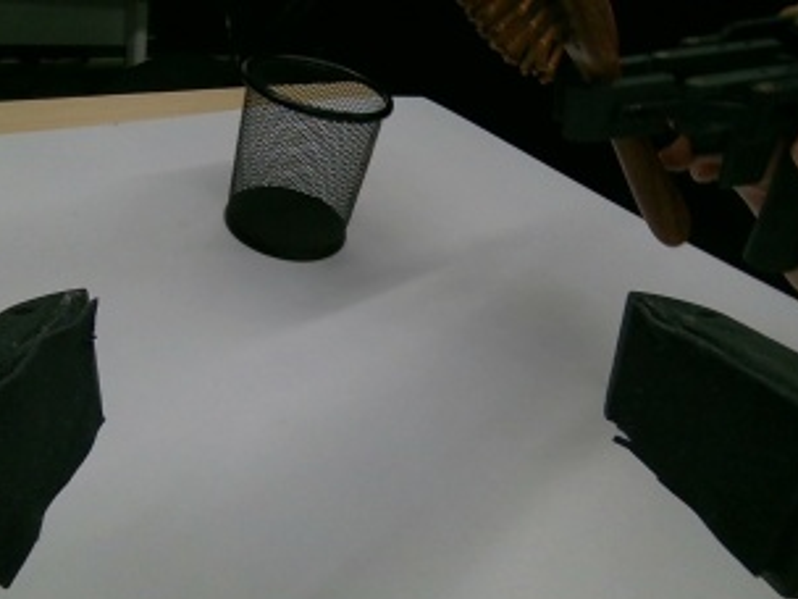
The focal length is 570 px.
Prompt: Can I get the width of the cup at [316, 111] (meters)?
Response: About 0.076 m.

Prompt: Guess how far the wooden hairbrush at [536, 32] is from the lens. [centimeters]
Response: About 21.1 cm.

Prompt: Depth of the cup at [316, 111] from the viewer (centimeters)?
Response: Its depth is about 29.6 cm.

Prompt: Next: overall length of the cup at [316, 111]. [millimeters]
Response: Roughly 125 mm at its longest.

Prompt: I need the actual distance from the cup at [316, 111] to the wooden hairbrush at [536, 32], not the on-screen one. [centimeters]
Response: It's about 11.9 cm.

